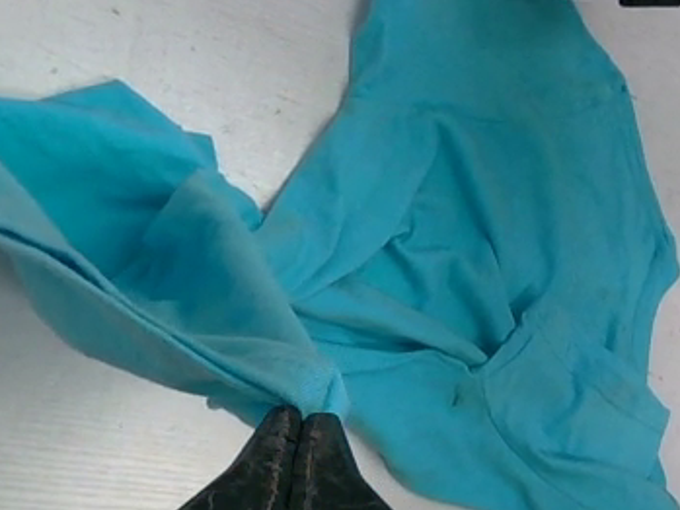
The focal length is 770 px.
Point to the shirt, then give the depth in centimeters.
(486, 277), 47 centimeters
Tell me the distance between the camera and pixel (556, 195). In centimeters, please. No need to be exact.
51
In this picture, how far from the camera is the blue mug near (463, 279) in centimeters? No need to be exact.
Not found.
Does the gap between the lens and pixel (532, 501) exceed 30 centimeters?
Yep.
